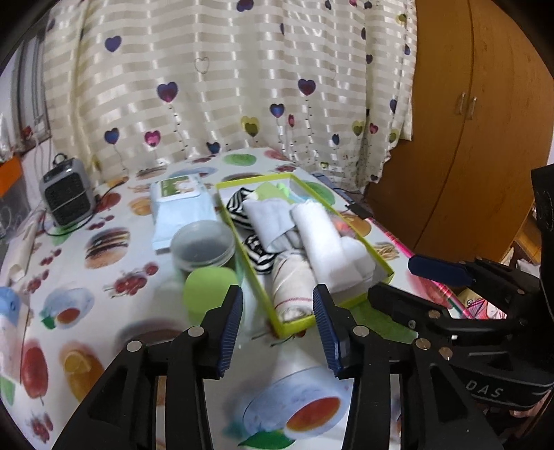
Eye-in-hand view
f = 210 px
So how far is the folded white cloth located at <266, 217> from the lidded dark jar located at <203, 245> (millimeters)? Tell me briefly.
Straight line: 75 mm.
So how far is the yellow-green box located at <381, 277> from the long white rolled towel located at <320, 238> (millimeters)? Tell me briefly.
Straight line: 103 mm.
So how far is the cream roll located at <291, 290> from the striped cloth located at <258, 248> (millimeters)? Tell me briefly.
Straight line: 80 mm.
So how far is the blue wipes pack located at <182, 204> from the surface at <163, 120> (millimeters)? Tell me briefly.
Straight line: 415 mm.
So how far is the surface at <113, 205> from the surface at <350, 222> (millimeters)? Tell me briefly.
Straight line: 482 mm.
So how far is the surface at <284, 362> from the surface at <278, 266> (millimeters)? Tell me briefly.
Straight line: 97 mm.
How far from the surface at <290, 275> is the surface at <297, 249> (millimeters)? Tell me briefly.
Estimated: 40 mm.
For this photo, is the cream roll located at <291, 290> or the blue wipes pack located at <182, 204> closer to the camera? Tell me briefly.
Looks like the cream roll.
